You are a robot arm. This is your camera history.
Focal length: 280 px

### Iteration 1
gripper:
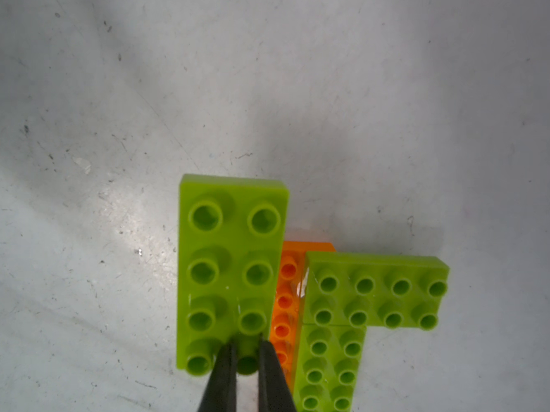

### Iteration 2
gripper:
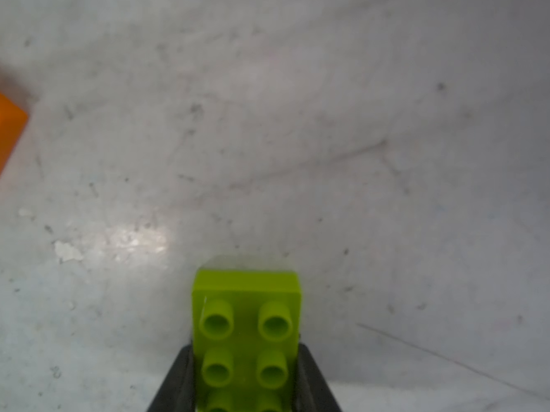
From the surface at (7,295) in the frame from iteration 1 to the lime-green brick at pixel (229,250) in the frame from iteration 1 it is 141 mm.
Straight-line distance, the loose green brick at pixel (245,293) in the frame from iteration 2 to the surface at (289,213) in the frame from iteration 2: 24 mm.
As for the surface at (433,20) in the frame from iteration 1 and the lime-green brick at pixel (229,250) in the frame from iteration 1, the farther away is the surface at (433,20) in the frame from iteration 1.
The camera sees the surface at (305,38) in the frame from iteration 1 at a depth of 118 mm.
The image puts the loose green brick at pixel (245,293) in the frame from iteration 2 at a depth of 77 mm.
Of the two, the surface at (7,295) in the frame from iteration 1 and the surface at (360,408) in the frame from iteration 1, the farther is the surface at (360,408) in the frame from iteration 1.
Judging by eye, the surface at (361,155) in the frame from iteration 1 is 136 mm from the camera.
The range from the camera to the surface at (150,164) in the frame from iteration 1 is 125 mm.
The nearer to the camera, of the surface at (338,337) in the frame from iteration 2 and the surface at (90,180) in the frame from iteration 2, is the surface at (90,180) in the frame from iteration 2.
